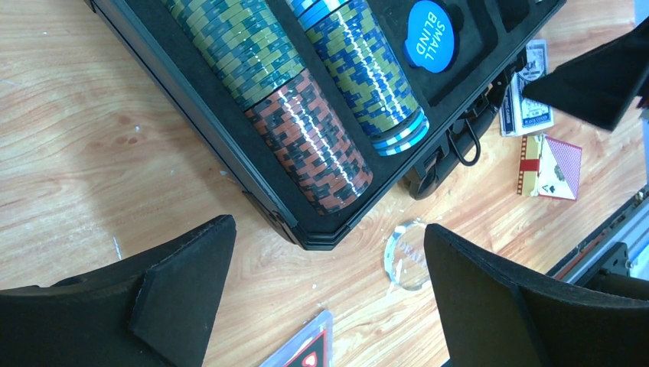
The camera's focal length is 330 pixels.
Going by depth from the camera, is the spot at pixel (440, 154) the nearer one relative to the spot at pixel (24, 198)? no
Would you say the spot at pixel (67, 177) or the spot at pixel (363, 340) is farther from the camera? the spot at pixel (363, 340)
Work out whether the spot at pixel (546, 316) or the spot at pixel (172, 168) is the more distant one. the spot at pixel (172, 168)
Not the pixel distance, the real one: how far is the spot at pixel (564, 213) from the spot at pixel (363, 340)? 32.1 cm
